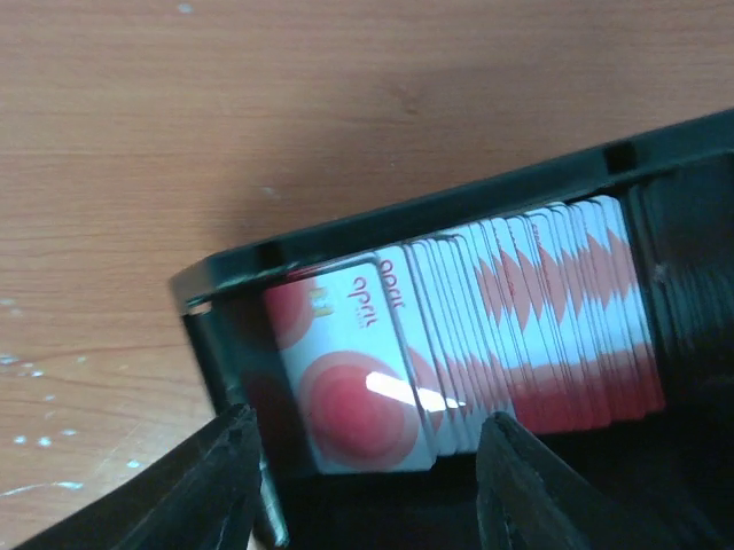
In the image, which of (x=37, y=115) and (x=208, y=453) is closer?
(x=208, y=453)

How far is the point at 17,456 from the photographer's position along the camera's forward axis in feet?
0.71

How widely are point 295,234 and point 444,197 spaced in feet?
0.13

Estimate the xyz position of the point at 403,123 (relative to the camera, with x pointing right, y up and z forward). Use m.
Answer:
(0.015, 0.062, 0.186)

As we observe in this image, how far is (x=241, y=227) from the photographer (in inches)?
7.71

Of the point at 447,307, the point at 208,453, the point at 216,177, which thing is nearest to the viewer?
the point at 208,453

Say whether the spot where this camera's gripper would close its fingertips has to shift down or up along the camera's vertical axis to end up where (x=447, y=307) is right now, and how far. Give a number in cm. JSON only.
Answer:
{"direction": "up", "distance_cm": 1.9}

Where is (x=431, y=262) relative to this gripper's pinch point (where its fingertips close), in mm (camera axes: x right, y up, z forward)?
(23, 36, 75)

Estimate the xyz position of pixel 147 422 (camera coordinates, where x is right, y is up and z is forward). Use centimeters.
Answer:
(-10.3, -7.0, 20.9)

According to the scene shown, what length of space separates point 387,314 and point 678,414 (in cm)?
11.6

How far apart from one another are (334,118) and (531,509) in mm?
162

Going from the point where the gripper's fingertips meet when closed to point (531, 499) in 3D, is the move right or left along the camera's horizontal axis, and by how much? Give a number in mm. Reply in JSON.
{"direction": "right", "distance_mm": 23}

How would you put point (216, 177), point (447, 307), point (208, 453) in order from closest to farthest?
1. point (208, 453)
2. point (447, 307)
3. point (216, 177)

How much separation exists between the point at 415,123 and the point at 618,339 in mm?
116

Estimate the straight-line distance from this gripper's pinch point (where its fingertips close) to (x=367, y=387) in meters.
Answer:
0.08

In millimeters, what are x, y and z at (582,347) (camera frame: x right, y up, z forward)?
(82, -28, 169)

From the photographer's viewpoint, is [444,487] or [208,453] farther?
[444,487]

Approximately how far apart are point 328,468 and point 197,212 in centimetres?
12.4

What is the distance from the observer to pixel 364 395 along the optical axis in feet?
0.59

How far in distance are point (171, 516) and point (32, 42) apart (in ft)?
0.74

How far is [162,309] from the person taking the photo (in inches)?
7.98

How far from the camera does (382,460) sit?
18.3 centimetres

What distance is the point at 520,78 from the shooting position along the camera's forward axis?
0.18 meters

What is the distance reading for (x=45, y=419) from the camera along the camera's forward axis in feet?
0.70

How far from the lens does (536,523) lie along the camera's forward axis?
0.211ft

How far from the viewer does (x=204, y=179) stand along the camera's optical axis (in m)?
0.20

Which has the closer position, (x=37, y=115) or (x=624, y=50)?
(x=624, y=50)
